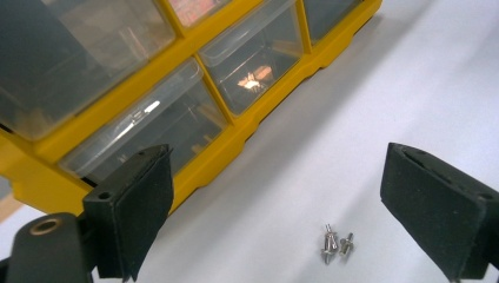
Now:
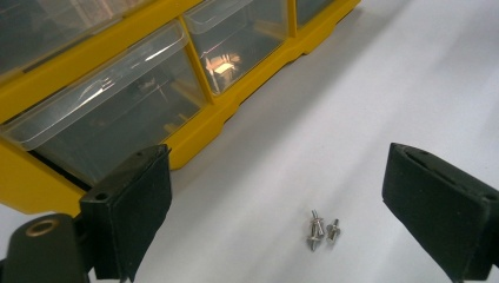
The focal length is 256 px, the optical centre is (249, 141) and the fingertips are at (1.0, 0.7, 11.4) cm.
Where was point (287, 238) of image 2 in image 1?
[303, 252]
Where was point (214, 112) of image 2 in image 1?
[235, 132]
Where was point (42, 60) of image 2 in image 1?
[88, 104]
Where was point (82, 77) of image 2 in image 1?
[119, 113]
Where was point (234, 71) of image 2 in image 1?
[259, 88]
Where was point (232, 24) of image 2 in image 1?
[252, 46]
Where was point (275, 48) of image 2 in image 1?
[292, 66]
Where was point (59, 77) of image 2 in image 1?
[101, 116]
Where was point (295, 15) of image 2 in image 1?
[308, 34]
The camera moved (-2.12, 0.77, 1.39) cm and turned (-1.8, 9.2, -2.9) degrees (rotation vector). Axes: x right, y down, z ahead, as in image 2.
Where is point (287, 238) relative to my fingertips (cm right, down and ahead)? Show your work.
Match in image 1: (303, 252)
Lens distortion: small
With the camera's turn undone = (303, 252) rotated by (1.8, -9.2, 2.9) degrees = (255, 242)
Disparity in x = 255 - 287 = -32 px
Pixels from centre = 255 - 249 = 6 px
Depth = (focal length · move right - pixels from centre · move ahead) / disparity = (256 · (-2.12) - 6 · 1.39) / (-32) = (-542.72 - 8.34) / (-32) = -551.06 / (-32) = 17.2 cm
Right of the camera = (x - centre x) · depth / focal length = (287 - 249) · 17.2 / 256 = 2.6 cm
Down from the camera = (y - centre y) · depth / focal length = (238 - 141) · 17.2 / 256 = 6.5 cm
From the fingertips = (right, down, depth) - fingertips = (2.6, 6.5, 17.2) - (1.0, 0.7, 11.4) = (1.6, 5.8, 5.8) cm
Would the fingertips close on that exact spot? no
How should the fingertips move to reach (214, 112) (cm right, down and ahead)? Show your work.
Match in image 1: (235, 132)
Lens distortion: small
With the camera's turn undone = (235, 132) rotated by (1.8, -9.2, 2.9) degrees = (194, 122)
Disparity in x = 194 - 214 = -20 px
Pixels from centre = 194 - 249 = -55 px
Depth = (focal length · move right - pixels from centre · move ahead) / disparity = (256 · (-2.12) - (-55) · 1.39) / (-20) = (-542.72 - (-76.45)) / (-20) = -466.27 / (-20) = 23.3 cm
Right of the camera = (x - centre x) · depth / focal length = (214 - 249) · 23.3 / 256 = -3.2 cm
Down from the camera = (y - centre y) · depth / focal length = (112 - 141) · 23.3 / 256 = -2.6 cm
From the fingertips = (right, down, depth) - fingertips = (-3.2, -2.6, 23.3) - (1.0, 0.7, 11.4) = (-4.2, -3.3, 11.9) cm
Would the fingertips close on that exact spot? no
